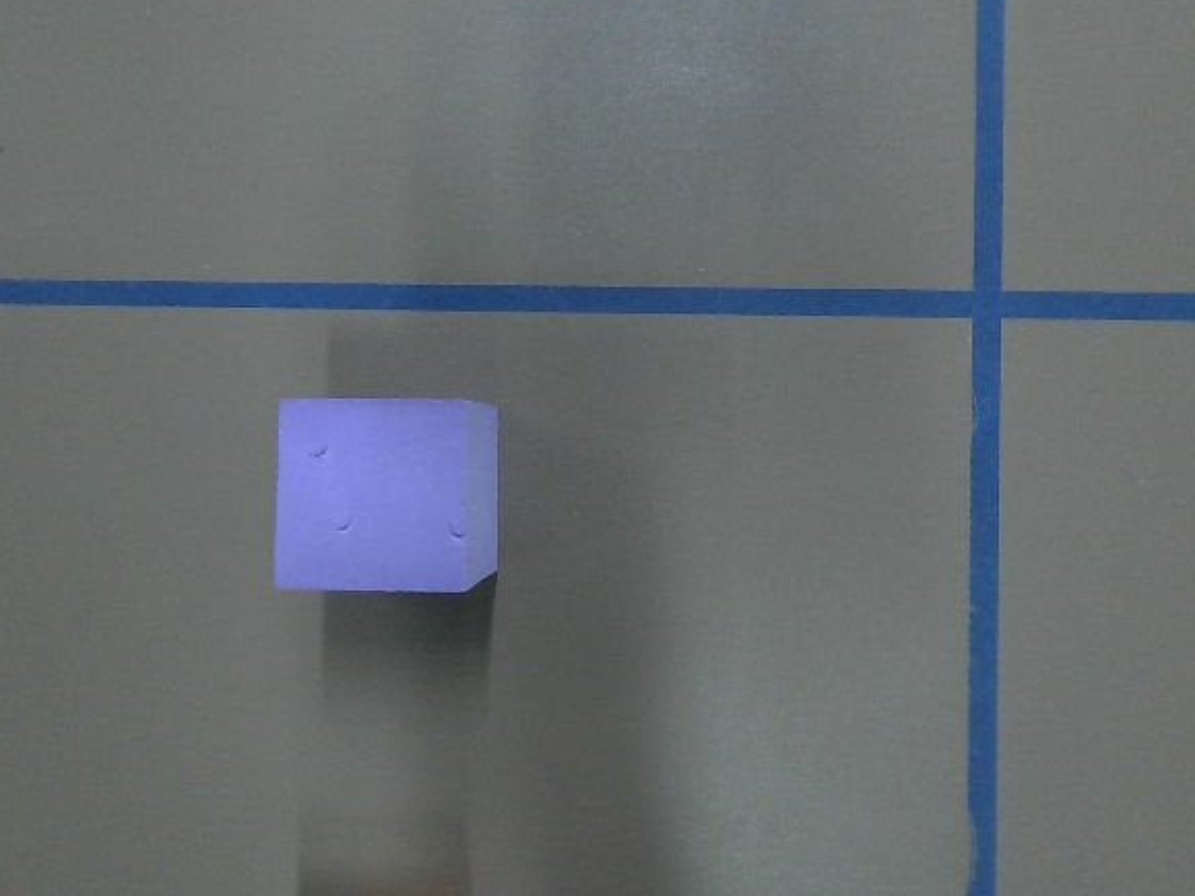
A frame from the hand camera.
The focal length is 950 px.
I'm curious how wide the purple block is.
(A) 7 cm
(B) 2 cm
(C) 4 cm
(D) 3 cm
-> A
The purple block is how far from the camera?
(A) 14 cm
(B) 30 cm
(C) 64 cm
-> B
